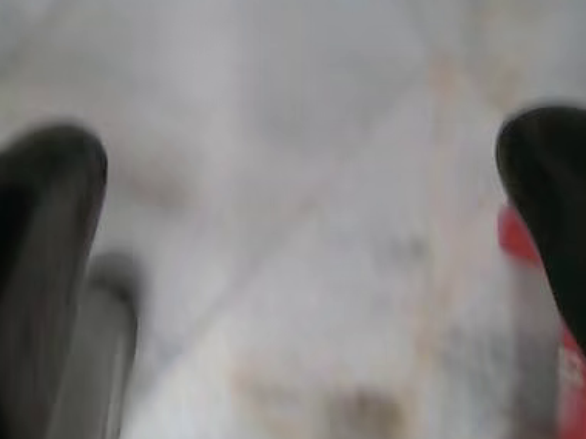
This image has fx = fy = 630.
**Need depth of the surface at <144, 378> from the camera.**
Estimated at 24.5 inches.

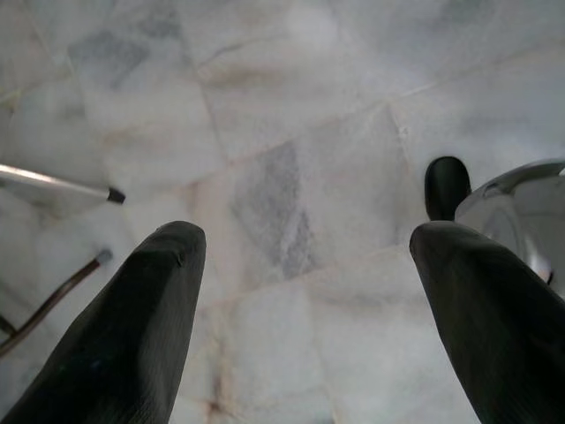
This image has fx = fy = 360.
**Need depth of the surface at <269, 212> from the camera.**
Estimated at 26.5 inches.

